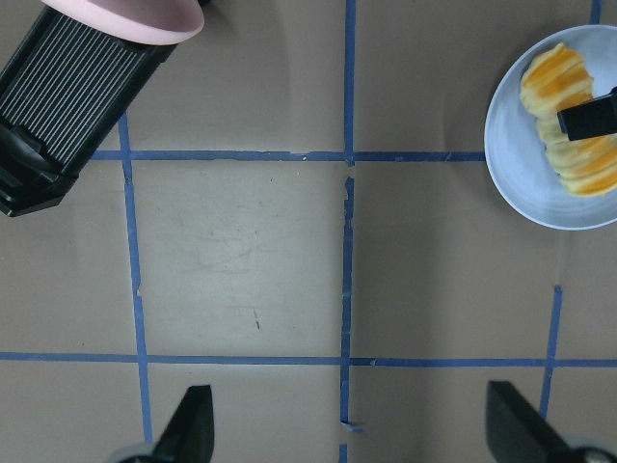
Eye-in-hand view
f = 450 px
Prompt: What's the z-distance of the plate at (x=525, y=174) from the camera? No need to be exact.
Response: Approximately 475mm

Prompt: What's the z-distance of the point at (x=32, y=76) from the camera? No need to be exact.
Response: Approximately 449mm

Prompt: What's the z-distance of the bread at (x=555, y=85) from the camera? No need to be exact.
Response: Approximately 417mm

